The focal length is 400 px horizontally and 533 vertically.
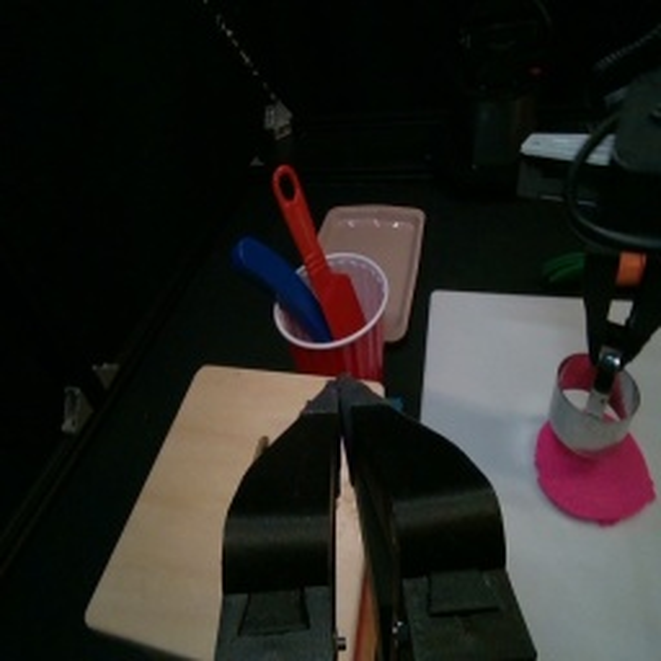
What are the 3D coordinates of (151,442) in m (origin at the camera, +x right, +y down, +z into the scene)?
(-0.196, 0.091, 0.437)

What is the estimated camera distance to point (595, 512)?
12.03 inches

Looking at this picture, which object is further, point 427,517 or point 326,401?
point 326,401

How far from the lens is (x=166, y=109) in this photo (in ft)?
1.866

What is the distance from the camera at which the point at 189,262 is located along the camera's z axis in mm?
617

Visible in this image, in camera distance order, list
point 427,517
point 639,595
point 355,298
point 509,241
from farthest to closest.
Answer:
1. point 509,241
2. point 355,298
3. point 639,595
4. point 427,517

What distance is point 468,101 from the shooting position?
0.584 m

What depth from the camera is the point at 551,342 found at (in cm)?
41.5

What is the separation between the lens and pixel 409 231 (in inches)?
22.58

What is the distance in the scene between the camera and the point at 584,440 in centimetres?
30.7

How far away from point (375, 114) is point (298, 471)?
32.11 inches

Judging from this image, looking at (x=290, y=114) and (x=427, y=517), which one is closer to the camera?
(x=427, y=517)

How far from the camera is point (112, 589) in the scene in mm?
233

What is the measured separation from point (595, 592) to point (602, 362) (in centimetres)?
12.2

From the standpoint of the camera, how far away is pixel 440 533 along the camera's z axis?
0.234 ft

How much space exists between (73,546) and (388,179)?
1.870 feet

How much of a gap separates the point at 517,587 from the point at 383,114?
2.291ft

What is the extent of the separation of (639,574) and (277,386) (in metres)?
0.277

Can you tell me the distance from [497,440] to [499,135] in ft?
1.189

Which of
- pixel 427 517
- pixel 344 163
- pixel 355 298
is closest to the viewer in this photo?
pixel 427 517

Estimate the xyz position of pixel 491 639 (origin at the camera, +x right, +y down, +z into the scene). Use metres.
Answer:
(0.026, 0.037, 0.064)

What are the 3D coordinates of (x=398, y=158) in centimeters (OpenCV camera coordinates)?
(11.9, -22.6, 70.4)

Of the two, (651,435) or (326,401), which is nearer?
(326,401)
